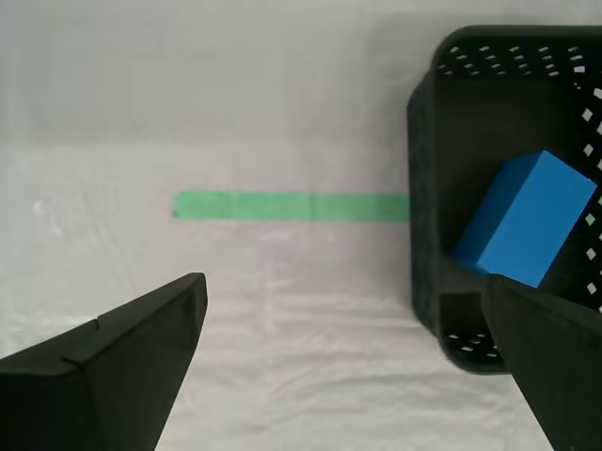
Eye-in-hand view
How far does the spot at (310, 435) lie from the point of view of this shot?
25.5 cm
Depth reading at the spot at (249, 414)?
25.3 cm
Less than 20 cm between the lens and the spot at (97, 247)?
No
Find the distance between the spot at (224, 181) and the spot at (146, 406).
19.1 cm
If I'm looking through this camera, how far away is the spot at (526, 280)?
21.8 cm
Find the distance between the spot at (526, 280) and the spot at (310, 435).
17.5 cm
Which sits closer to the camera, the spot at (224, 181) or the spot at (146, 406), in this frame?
The spot at (146, 406)
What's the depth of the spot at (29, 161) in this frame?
24.5 cm
